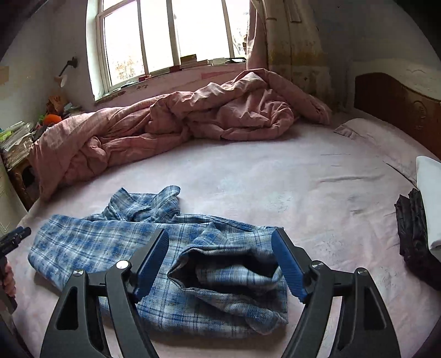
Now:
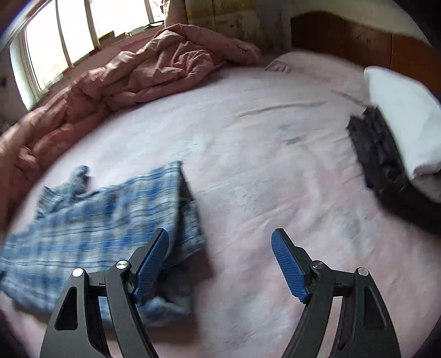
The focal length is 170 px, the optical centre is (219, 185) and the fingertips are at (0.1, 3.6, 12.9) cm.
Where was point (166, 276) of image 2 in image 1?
[273, 297]
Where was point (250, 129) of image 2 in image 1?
[329, 196]
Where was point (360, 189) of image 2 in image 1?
[396, 254]
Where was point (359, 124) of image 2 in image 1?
[405, 203]
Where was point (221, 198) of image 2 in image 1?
[310, 249]
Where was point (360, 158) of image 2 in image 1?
[400, 231]
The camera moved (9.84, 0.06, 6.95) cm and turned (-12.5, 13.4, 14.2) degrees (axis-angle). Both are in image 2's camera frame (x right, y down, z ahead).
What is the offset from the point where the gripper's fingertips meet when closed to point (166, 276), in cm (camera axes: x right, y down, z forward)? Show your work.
Match in image 1: (273, 297)
Lens distortion: too large to triangulate
Depth by eye ≈ 14.0 cm
Right of the camera ≈ -5.1 cm
Down from the camera ≈ 8.8 cm
From the fingertips = (right, down, depth) − fingertips = (-5.1, 8.8, 14.0) − (0.1, 3.6, 12.9) = (-5.2, 5.2, 1.1) cm
Between the fingers? no
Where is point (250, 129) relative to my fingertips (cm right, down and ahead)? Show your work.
Match in image 1: (329, 196)
Lens distortion: too large to triangulate
Depth by eye ≈ 28.8 cm
Right of the camera ≈ 5.5 cm
Down from the camera ≈ -10.0 cm
From the fingertips = (right, down, depth) − fingertips = (5.5, -10.0, 28.8) − (0.1, 3.6, 12.9) = (5.4, -13.6, 15.9) cm
Between the fingers? no
